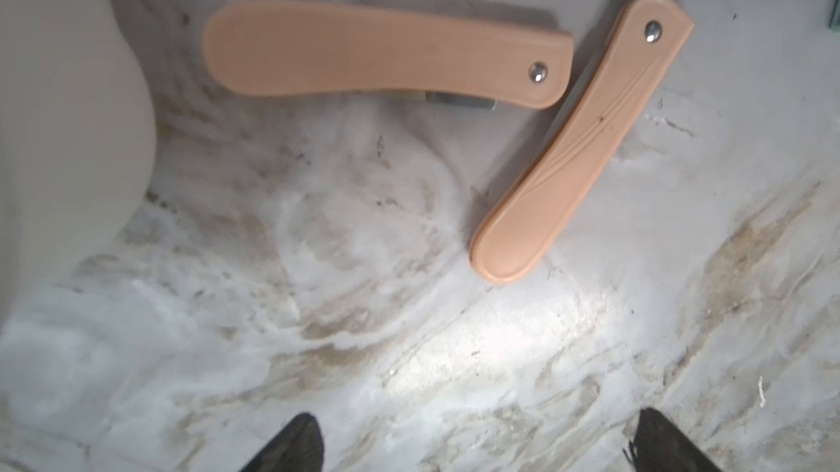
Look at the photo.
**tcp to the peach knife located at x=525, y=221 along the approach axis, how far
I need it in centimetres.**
About 4.7 cm, forward only.

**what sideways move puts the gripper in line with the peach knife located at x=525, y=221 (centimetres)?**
My estimate is 1.5 cm right.

